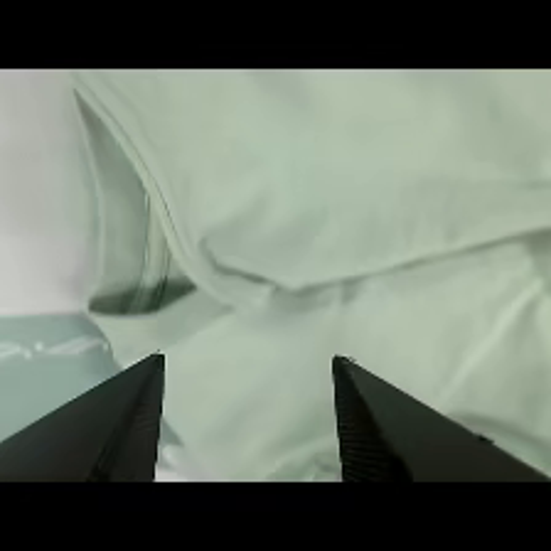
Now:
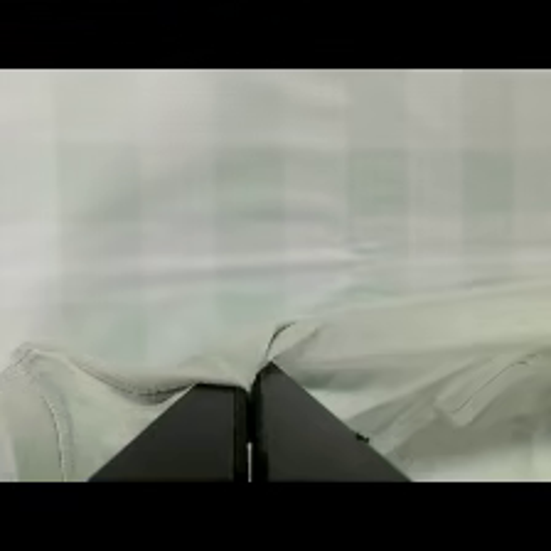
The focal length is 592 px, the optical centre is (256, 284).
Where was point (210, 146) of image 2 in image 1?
out of view
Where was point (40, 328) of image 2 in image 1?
out of view
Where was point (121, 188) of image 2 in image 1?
out of view
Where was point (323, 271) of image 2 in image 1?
out of view
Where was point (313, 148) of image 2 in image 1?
out of view
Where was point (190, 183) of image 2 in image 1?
out of view
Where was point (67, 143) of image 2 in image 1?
out of view
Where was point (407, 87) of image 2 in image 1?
out of view
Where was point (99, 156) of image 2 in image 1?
out of view
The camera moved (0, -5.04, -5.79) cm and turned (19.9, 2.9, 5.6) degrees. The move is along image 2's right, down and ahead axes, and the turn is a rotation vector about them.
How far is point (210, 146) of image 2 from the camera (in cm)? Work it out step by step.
Same point in image 1: out of view, so can't triangulate
Depth by eye ≈ 30.1 cm
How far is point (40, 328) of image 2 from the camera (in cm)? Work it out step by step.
Same point in image 1: out of view, so can't triangulate
Depth by eye ≈ 27.9 cm
